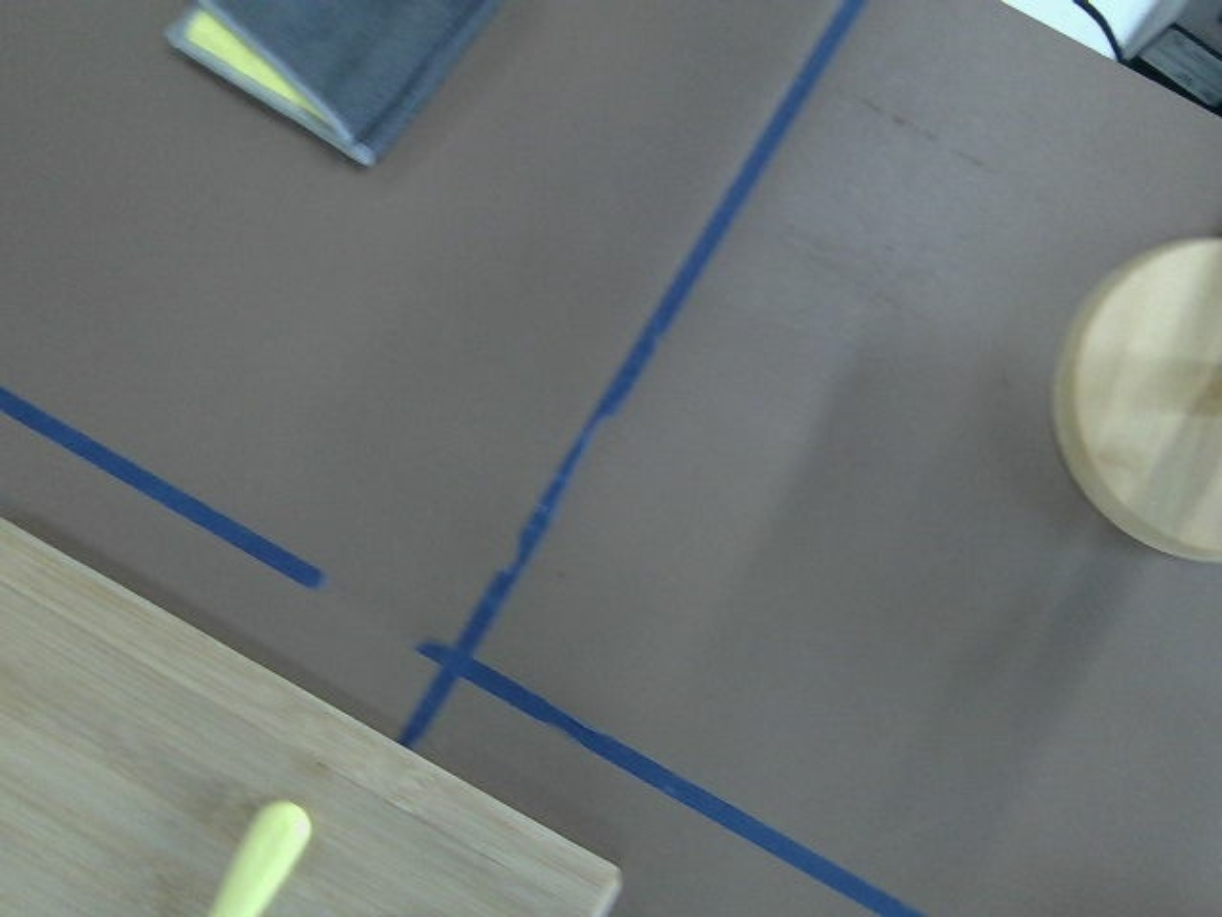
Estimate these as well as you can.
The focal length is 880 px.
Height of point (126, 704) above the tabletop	0.6 inches
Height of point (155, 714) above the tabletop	0.6 inches
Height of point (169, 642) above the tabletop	0.6 inches
